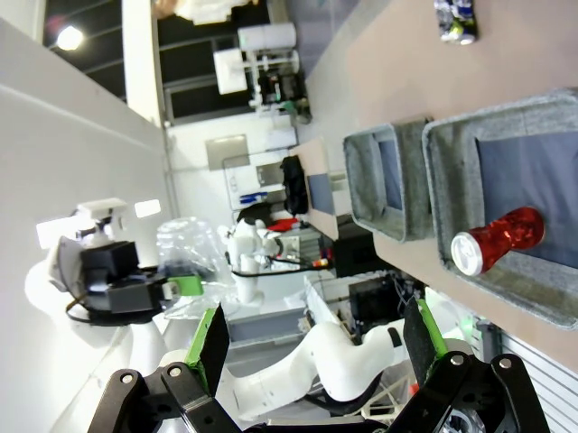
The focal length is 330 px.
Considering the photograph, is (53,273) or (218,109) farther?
(218,109)

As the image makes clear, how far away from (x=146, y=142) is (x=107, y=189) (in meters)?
1.887

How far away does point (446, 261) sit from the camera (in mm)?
465

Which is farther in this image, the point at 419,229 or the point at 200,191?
the point at 200,191

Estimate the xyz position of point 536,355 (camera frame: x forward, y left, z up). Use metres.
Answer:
(0.487, -0.498, -0.264)

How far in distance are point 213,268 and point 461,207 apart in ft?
1.229

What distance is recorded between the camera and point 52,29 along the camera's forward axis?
4.381 meters

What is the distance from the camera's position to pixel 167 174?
5.477 meters

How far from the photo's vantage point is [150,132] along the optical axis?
4.824m

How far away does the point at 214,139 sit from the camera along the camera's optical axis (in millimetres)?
5559

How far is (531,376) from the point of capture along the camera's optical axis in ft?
1.626

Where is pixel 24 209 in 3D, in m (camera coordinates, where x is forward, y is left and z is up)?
(1.598, 1.630, 0.088)

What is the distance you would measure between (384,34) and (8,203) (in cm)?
203.2

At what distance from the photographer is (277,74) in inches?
175.80

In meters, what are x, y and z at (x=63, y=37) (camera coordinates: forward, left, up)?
(3.278, 3.080, 2.578)

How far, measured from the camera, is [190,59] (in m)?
5.327

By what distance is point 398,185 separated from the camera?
0.721 meters

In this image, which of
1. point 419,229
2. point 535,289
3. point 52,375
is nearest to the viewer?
point 535,289

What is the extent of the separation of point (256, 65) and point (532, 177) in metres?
4.685

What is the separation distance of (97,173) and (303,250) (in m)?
2.130

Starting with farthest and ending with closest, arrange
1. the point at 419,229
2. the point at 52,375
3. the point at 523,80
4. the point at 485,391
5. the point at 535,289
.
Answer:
the point at 52,375, the point at 419,229, the point at 535,289, the point at 523,80, the point at 485,391

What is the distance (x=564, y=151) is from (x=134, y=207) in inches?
158.95

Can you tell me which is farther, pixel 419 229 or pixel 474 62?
pixel 419 229
